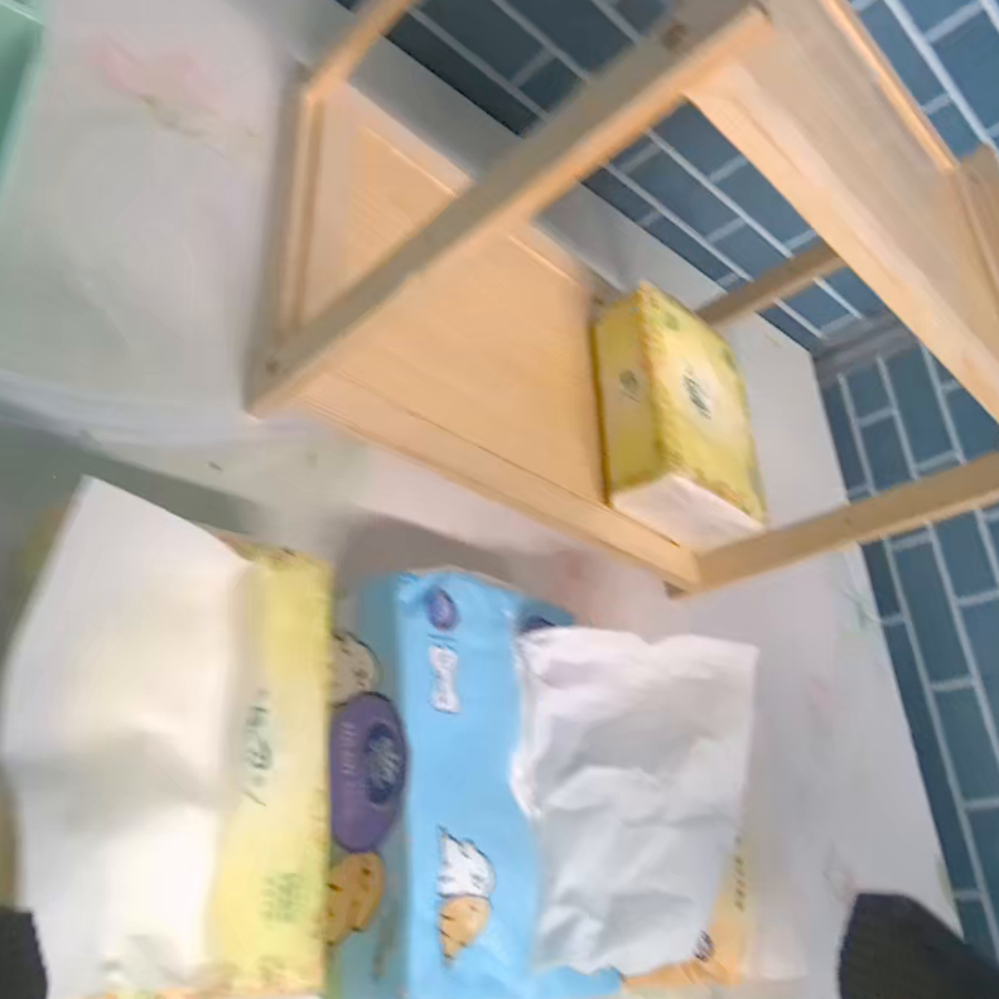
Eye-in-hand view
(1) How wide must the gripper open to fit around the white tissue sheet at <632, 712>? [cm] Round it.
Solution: 9 cm
